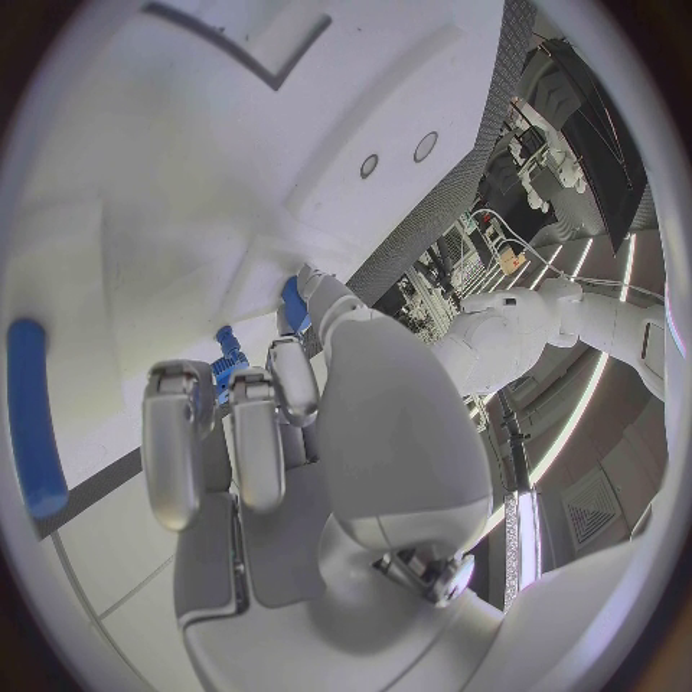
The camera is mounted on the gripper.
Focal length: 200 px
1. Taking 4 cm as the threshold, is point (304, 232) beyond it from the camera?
yes
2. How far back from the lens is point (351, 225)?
approximately 13.3 cm
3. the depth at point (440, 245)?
approximately 60.6 cm
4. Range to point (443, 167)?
approximately 13.4 cm
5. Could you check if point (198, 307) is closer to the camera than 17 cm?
yes
